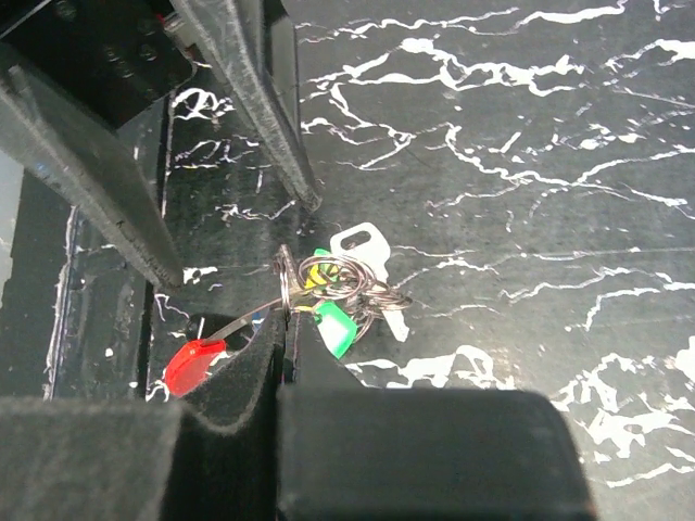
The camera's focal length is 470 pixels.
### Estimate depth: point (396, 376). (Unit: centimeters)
27.6

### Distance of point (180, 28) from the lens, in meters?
0.155

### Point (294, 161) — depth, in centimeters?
12.7

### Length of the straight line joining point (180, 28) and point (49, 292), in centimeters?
25.6

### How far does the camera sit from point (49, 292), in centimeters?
32.6

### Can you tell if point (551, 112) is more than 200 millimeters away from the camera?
yes

